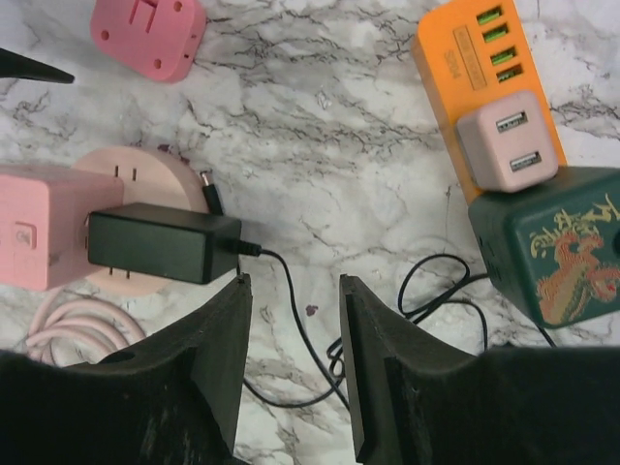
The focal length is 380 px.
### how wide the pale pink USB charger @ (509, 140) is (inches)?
1.6 in

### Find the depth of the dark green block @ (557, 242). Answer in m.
0.152 m

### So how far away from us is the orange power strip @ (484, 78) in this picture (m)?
0.200 m

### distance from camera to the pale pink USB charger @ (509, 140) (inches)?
6.4 in

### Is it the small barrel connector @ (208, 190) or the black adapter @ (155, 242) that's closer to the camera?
the black adapter

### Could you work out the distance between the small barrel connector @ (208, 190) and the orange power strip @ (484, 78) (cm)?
18.0 cm

